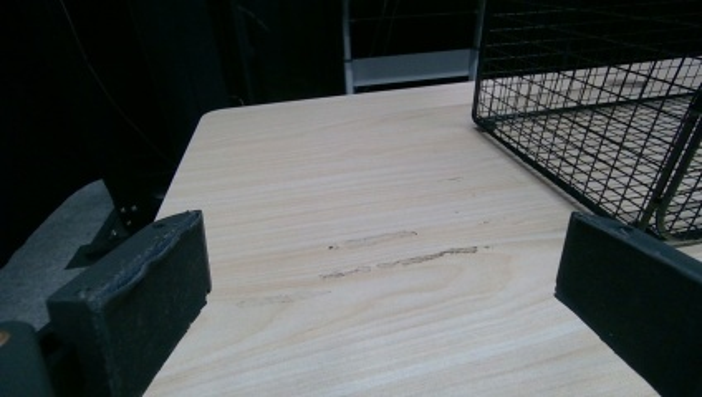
Tell me the distance from the viewpoint to the spot at pixel (x=197, y=359).
(a) 258 mm (b) 170 mm
Answer: (b) 170 mm
how far away is the spot at pixel (x=434, y=96) from the camera in this shot
(a) 343 mm (b) 486 mm (c) 688 mm
Answer: (b) 486 mm
Of the spot at pixel (x=262, y=379) and the spot at pixel (x=269, y=45), which has the smaller depth?
(a) the spot at pixel (x=262, y=379) (b) the spot at pixel (x=269, y=45)
Answer: (a) the spot at pixel (x=262, y=379)
What's the depth to the spot at pixel (x=413, y=265)?
(a) 381 mm (b) 214 mm (c) 1204 mm (d) 677 mm
Answer: (b) 214 mm
Guess how far the spot at pixel (x=144, y=32) is from the lens.
(a) 1677 mm (b) 1093 mm
Answer: (b) 1093 mm
How far does the spot at pixel (x=663, y=346) lie from the point of view of this shot?
(a) 32 mm (b) 223 mm (c) 117 mm (d) 61 mm
Answer: (d) 61 mm
